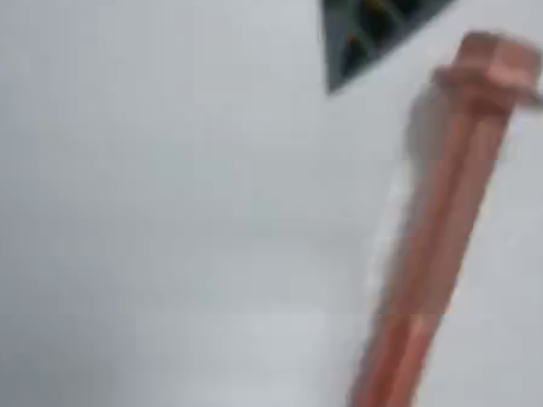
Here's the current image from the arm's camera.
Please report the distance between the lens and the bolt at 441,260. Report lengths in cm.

16.2 centimeters.

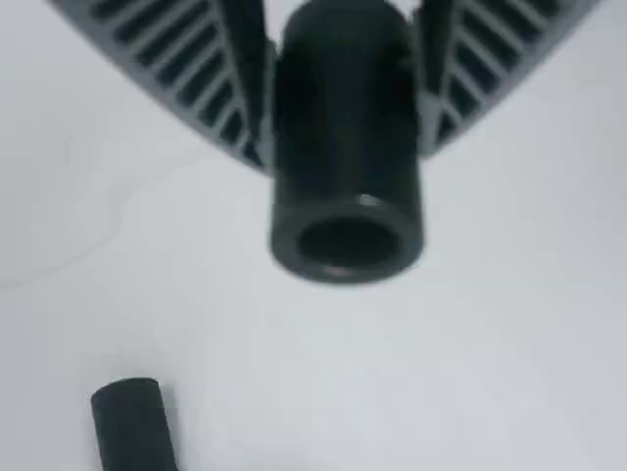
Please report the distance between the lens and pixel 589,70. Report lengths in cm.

25.0 centimeters.

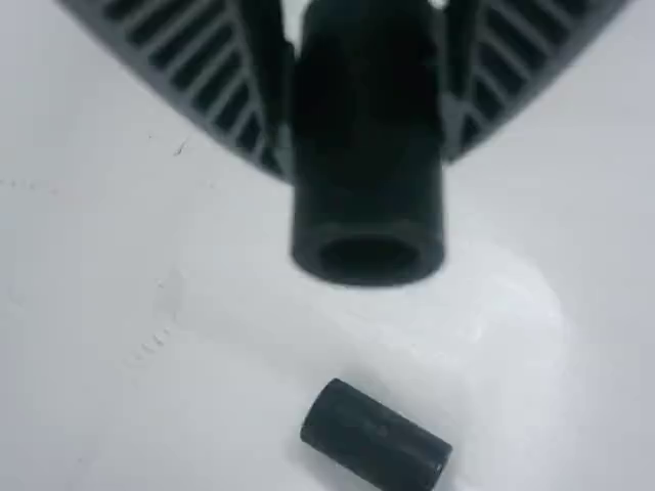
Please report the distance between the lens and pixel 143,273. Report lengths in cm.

26.5 centimeters.

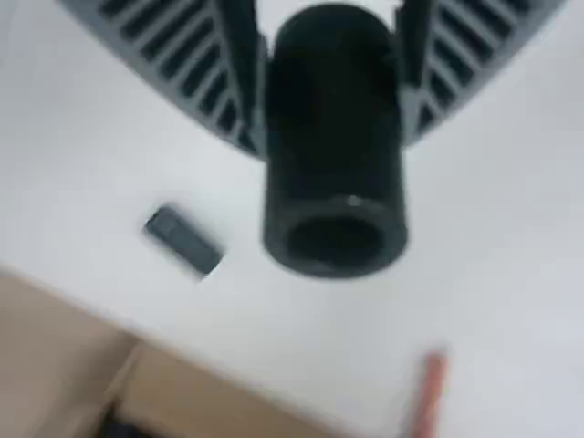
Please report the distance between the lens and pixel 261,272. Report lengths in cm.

30.7 centimeters.

